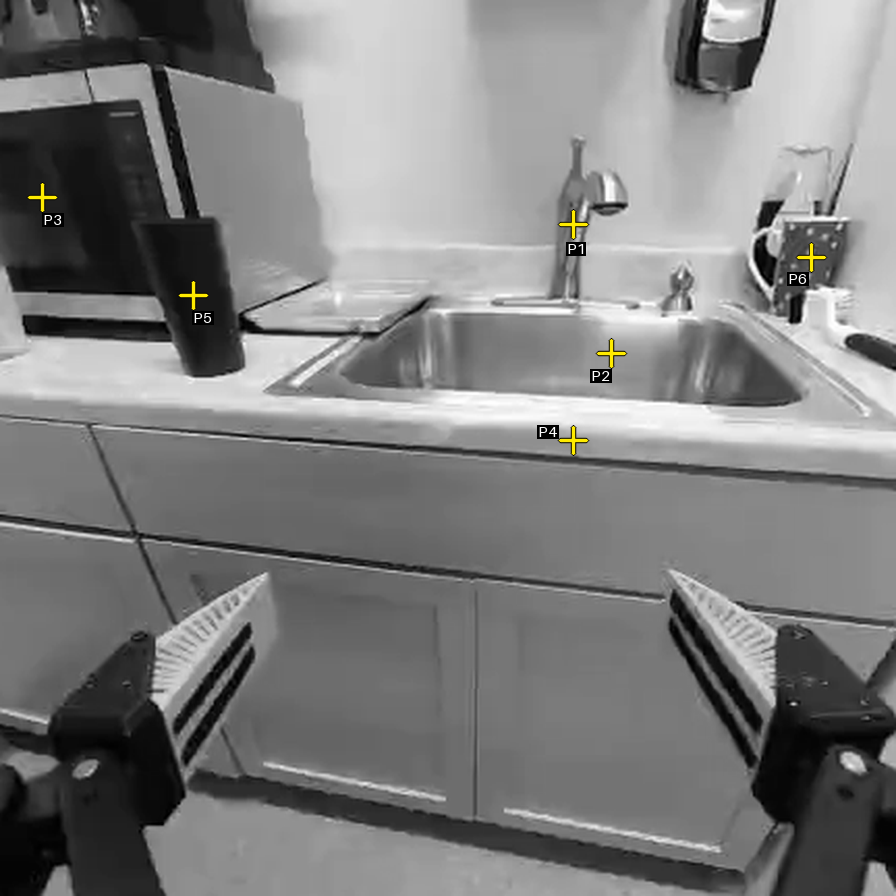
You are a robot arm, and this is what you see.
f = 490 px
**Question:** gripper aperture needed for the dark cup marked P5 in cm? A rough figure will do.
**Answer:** 8 cm

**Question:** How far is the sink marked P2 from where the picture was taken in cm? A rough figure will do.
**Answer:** 86 cm

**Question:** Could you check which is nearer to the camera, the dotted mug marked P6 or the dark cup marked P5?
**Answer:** the dark cup

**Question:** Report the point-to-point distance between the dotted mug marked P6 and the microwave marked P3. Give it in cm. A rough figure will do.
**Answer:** 109 cm

